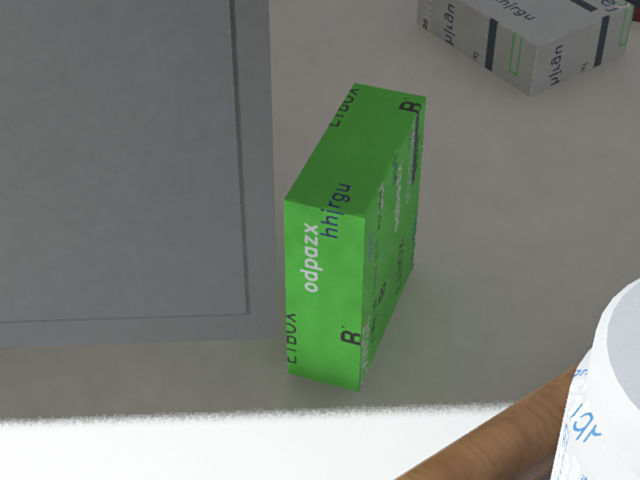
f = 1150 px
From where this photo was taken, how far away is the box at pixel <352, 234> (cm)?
37.2 cm
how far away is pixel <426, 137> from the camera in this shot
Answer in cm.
54.2 cm
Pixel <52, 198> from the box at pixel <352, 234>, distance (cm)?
11.1 cm
